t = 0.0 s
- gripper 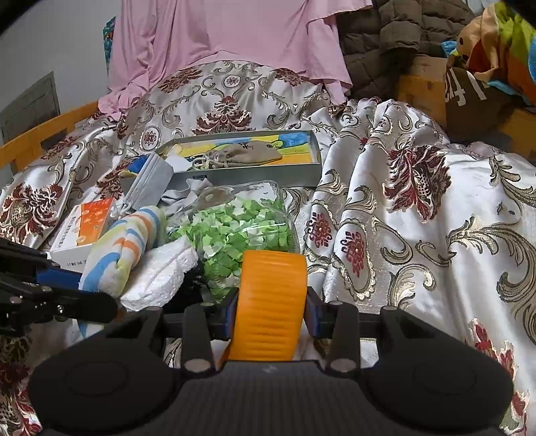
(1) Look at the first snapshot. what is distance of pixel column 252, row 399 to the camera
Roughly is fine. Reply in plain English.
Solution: 4 centimetres.
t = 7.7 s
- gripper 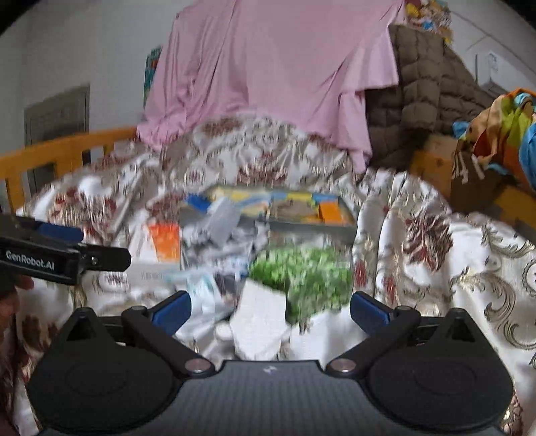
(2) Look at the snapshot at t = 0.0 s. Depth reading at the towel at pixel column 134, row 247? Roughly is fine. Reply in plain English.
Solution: I'd estimate 14 centimetres.
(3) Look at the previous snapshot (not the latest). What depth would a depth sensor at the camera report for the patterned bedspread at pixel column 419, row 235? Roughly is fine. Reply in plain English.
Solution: 26 centimetres from the camera.
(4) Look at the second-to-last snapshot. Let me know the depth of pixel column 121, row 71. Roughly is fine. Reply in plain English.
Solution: Around 87 centimetres.
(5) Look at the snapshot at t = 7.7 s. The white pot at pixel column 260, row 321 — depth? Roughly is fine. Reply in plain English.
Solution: I'd say 24 centimetres.
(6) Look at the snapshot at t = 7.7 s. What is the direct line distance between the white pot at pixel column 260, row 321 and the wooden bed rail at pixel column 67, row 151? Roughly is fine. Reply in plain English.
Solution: Straight line: 73 centimetres.
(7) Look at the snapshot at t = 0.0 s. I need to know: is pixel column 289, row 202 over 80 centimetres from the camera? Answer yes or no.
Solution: No
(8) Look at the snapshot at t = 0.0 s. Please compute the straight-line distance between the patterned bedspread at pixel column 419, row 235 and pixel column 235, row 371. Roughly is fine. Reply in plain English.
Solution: Somewhere around 28 centimetres.
